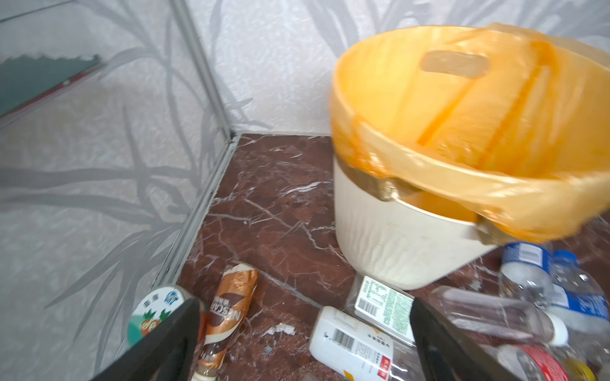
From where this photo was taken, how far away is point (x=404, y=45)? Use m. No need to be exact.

0.30 metres

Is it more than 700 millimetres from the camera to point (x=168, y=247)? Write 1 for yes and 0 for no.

0

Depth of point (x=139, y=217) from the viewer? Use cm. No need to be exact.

42 centimetres

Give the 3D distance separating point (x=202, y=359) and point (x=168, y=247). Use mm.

273 millimetres

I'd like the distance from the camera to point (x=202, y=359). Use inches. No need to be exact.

12 inches

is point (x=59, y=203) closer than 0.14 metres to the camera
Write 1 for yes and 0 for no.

0

